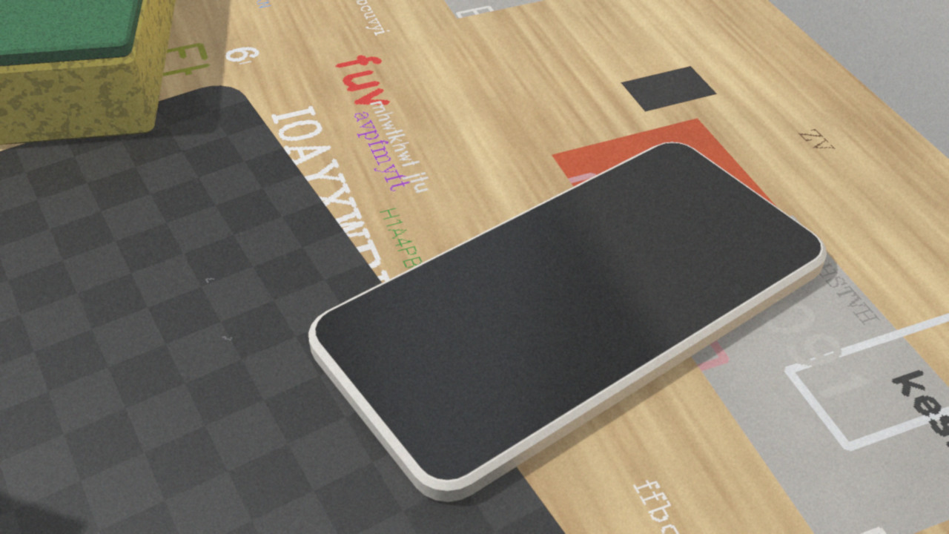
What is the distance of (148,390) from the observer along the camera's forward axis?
0.276 metres

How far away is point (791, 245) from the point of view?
30.3 centimetres

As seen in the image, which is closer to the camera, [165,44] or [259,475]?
[259,475]

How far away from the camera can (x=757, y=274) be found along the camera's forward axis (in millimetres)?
294

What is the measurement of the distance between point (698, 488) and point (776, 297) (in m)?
0.070

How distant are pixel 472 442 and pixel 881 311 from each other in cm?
13.2

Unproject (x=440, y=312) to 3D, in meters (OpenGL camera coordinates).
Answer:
(-0.010, -0.013, -0.285)

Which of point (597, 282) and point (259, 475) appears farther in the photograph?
point (597, 282)

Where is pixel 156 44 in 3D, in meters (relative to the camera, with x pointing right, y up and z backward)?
(-0.119, 0.083, -0.374)

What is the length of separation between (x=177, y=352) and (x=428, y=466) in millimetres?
86

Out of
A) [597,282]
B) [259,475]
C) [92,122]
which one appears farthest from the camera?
[92,122]

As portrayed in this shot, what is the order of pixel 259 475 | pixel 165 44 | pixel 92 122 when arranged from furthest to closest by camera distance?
pixel 165 44 → pixel 92 122 → pixel 259 475

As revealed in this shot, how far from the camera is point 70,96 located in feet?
1.122

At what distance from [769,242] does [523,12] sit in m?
0.164

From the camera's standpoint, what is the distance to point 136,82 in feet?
1.123

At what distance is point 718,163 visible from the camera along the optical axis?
34.4 cm

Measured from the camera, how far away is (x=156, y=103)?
1.200ft

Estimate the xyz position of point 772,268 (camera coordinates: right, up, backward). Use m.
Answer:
(0.089, -0.001, -0.296)

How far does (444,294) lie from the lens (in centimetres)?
29.0

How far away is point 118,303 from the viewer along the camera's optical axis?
30.0cm

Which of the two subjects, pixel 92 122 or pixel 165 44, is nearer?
pixel 92 122

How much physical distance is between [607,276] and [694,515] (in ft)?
0.252

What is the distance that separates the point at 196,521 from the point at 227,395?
0.039m
